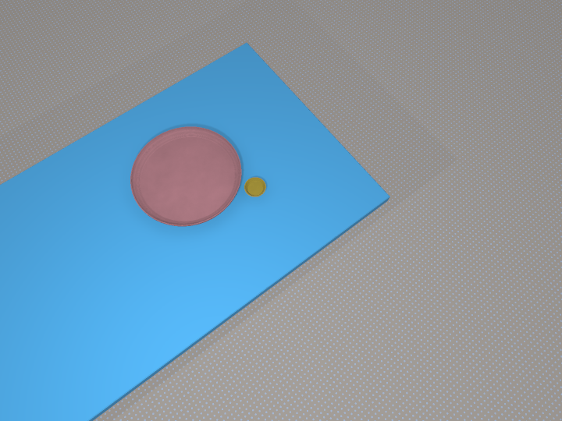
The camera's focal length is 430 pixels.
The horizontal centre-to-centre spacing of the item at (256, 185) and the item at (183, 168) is 164 mm.
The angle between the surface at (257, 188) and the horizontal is 0°.
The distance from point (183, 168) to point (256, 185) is 183 mm.
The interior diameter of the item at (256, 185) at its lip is 47 mm.
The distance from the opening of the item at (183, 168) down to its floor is 19 mm.
